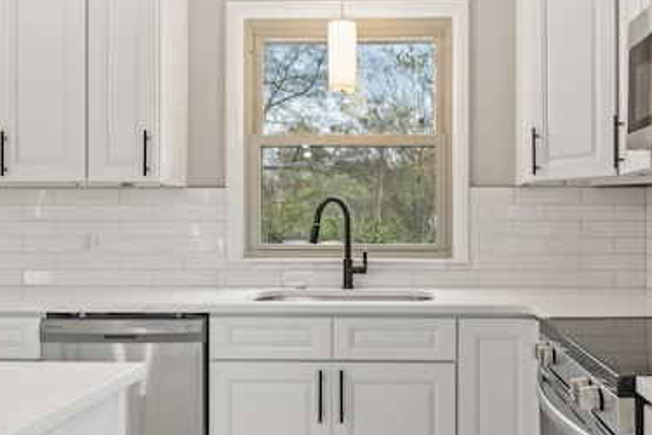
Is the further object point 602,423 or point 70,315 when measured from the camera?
point 70,315

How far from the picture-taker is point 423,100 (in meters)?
3.47

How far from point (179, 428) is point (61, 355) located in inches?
20.1

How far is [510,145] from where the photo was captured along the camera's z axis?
331cm

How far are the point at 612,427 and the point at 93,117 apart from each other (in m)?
2.43

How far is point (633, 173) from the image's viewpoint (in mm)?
2439

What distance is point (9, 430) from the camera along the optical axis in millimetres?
1136

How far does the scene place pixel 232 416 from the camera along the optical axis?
277 centimetres

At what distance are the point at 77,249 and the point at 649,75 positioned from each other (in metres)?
2.58

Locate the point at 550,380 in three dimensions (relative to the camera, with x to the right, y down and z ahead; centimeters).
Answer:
(59, 43, 194)

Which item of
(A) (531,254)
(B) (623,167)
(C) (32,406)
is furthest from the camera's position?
(A) (531,254)

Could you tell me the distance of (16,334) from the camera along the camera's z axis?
9.41 feet

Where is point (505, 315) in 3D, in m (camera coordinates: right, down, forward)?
(0.65, 0.35, 2.66)

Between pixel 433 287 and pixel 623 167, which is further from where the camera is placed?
pixel 433 287

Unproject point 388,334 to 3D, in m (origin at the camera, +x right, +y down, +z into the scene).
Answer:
(0.23, 0.42, 2.70)

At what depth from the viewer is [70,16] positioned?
316 centimetres

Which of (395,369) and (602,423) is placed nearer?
(602,423)

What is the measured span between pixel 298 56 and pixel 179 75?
0.55 meters

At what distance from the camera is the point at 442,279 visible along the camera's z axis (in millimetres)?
3314

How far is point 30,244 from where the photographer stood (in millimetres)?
3544

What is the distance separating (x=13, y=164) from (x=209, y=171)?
2.61 ft

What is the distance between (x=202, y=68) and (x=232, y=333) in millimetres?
1319

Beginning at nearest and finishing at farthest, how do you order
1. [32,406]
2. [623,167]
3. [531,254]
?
[32,406] < [623,167] < [531,254]
